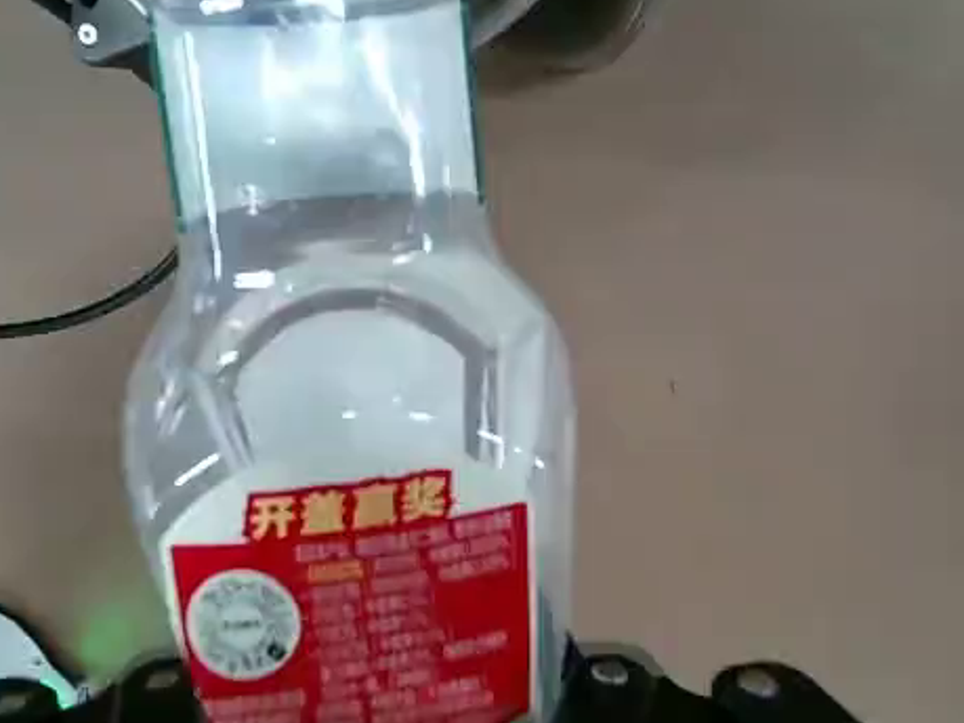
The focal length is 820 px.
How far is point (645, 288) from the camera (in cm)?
51.7
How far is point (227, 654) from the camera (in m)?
0.093
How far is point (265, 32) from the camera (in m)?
0.101
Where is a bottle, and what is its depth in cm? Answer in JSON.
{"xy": [351, 406], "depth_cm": 9.6}
